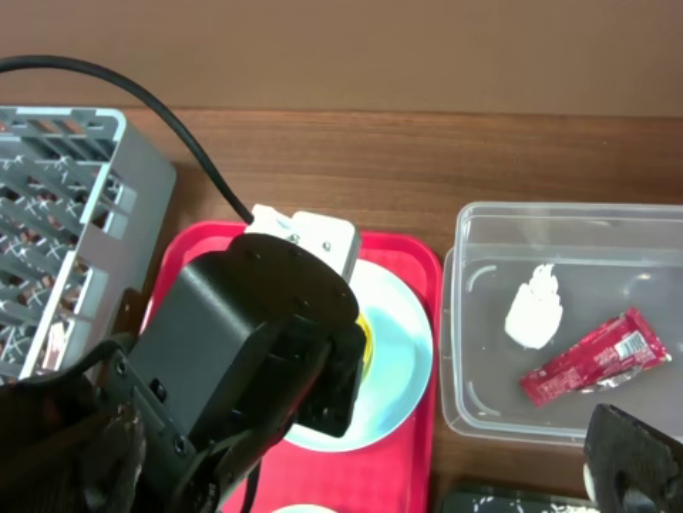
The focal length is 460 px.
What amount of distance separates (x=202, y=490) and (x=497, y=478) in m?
0.308

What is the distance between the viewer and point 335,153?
1.834 feet

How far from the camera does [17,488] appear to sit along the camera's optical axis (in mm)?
64

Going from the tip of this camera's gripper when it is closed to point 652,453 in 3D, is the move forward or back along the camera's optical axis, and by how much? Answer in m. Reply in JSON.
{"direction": "back", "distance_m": 0.023}

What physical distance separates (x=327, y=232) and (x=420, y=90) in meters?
0.339

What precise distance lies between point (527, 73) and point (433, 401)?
1.166ft

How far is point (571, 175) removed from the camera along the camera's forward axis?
0.502 m

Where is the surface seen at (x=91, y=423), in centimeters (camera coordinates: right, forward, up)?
(-4.3, 8.2, -2.9)

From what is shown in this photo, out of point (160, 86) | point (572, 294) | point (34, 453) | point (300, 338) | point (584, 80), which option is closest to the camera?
point (34, 453)

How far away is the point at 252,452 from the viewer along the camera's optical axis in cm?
17.9

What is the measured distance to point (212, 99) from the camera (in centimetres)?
59.7

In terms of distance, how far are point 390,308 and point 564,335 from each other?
0.552 ft

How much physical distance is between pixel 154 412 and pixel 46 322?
306 mm

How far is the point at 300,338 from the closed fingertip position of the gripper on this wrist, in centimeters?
7.0

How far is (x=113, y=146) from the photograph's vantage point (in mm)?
530

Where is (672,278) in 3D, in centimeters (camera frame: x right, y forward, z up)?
(32.7, 43.7, -2.2)

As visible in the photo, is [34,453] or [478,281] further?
[478,281]

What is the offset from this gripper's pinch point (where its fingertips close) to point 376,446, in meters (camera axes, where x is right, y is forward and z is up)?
(0.028, 0.323, -0.138)

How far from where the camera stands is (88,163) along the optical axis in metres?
0.535

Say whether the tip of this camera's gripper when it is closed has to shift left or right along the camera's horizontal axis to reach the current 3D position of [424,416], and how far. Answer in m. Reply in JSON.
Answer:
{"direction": "right", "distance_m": 0.071}

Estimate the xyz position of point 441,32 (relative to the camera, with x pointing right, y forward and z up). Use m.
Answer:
(0.101, 0.455, 0.224)

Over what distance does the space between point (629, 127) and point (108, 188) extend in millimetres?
580

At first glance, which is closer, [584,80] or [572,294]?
[572,294]

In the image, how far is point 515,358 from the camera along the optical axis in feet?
1.408

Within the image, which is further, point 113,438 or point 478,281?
point 478,281

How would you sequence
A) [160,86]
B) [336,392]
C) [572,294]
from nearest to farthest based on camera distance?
[336,392], [572,294], [160,86]

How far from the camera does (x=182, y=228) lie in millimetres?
545
